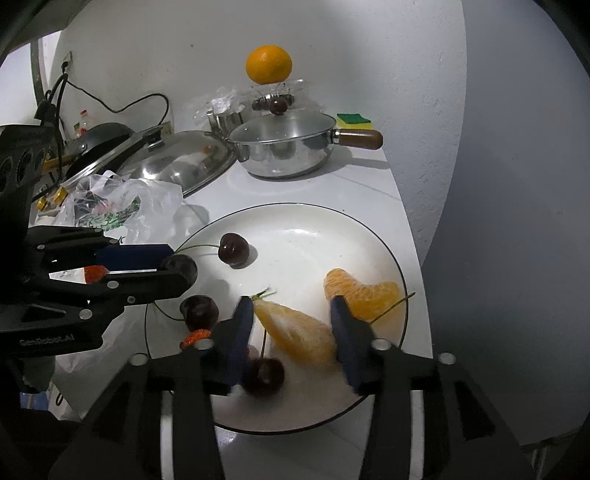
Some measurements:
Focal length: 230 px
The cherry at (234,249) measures 2.6 cm across.
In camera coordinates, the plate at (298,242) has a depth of 20.5 cm.
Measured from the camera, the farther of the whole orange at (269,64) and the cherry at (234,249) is the whole orange.
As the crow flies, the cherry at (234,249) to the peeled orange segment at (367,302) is 11.3 cm.
